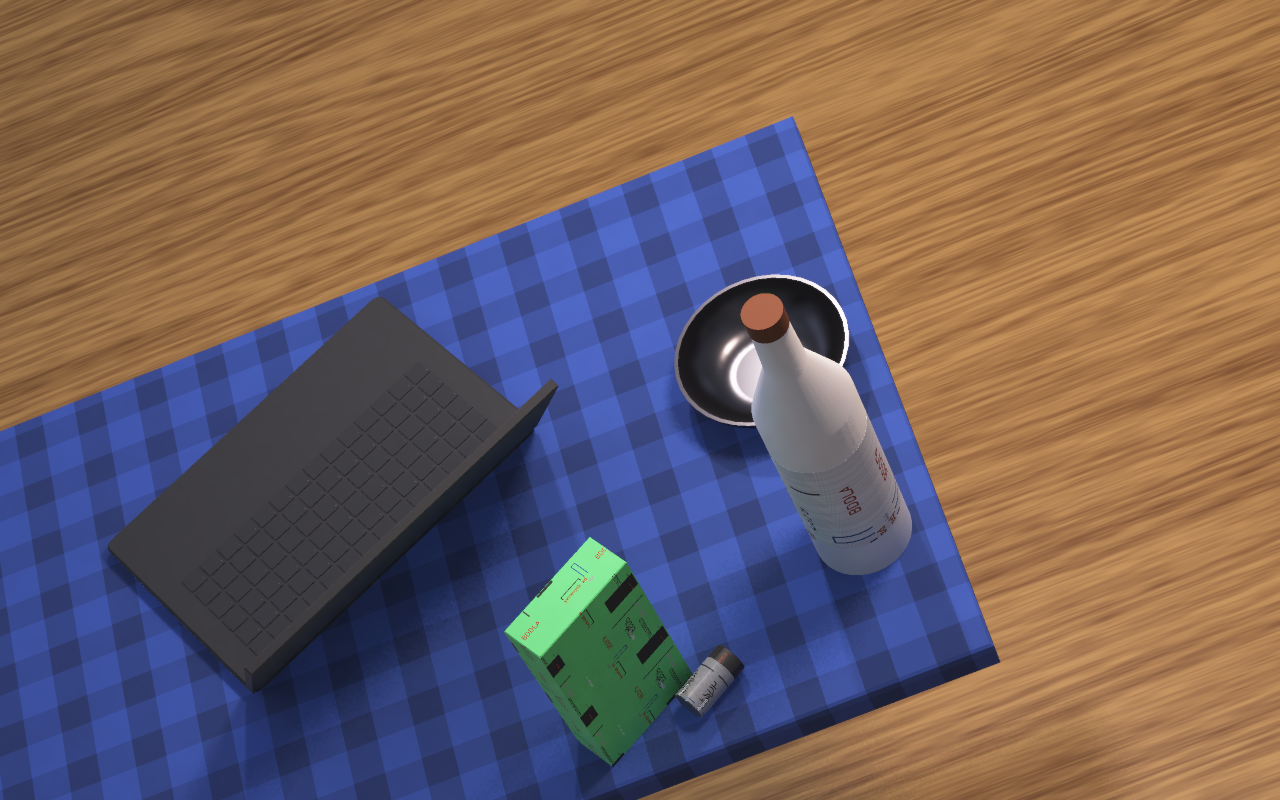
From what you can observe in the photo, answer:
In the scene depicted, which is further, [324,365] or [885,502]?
[324,365]

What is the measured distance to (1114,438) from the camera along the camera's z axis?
10.350 ft

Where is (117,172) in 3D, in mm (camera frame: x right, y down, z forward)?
(-634, -276, 3765)

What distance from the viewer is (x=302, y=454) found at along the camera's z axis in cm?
253.3

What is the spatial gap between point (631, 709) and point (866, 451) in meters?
0.261

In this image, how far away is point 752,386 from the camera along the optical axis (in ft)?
8.033

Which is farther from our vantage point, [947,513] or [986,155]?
[986,155]

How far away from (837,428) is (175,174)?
5.673 ft

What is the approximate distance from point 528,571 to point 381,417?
20.4 cm

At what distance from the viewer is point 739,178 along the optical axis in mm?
2571

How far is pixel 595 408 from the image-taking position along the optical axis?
248.7cm

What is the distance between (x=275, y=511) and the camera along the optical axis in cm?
250.9

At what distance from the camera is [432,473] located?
8.149ft

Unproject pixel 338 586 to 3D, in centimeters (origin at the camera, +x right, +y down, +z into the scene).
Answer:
(-21.9, 13.6, 225.6)

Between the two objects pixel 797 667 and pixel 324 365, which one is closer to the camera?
pixel 797 667

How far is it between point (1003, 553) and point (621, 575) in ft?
3.296

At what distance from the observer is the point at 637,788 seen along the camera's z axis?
2.303 m

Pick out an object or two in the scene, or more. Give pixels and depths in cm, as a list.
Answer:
- battery [709, 681]: 229.1 cm
- box [599, 651]: 221.5 cm
